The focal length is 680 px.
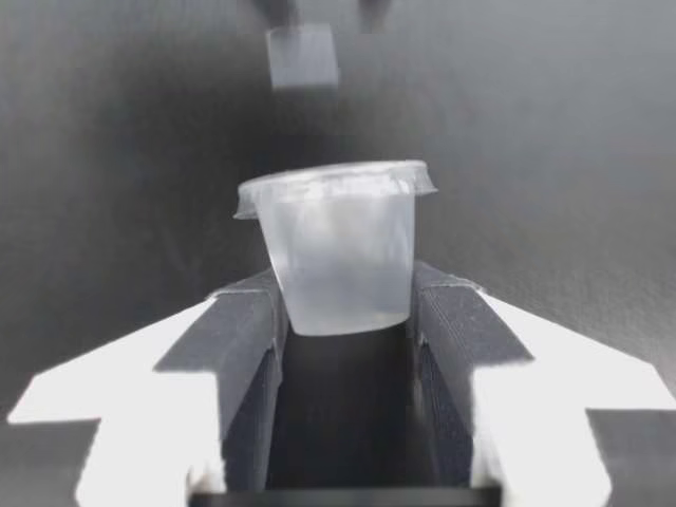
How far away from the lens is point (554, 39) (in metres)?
0.189

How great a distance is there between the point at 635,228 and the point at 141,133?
0.428ft

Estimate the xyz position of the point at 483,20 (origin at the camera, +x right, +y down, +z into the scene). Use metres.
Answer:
(0.035, -0.064, 0.189)

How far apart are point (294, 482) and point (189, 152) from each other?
84 mm

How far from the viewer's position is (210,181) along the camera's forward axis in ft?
0.555

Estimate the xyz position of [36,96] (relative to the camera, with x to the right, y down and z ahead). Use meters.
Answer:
(-0.082, -0.039, 0.170)

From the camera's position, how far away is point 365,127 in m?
0.177

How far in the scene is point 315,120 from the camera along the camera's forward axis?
0.176 meters

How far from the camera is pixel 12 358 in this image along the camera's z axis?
6.12 inches

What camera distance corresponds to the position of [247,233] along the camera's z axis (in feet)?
0.548

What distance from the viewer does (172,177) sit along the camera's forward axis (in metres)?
0.169

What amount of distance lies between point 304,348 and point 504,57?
97 millimetres

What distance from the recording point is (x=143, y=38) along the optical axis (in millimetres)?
176

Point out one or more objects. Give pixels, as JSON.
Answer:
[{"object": "cup", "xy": [340, 255]}]

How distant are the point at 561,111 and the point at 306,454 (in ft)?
0.369
